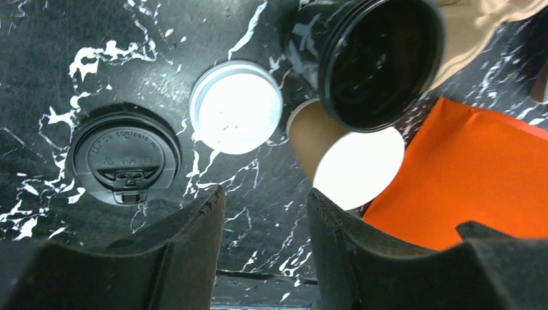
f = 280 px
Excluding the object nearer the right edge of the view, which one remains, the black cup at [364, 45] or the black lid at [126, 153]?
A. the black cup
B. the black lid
B
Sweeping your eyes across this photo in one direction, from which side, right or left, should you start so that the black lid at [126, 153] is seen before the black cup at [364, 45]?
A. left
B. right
A
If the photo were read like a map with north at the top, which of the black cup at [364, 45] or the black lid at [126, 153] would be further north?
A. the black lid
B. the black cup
B
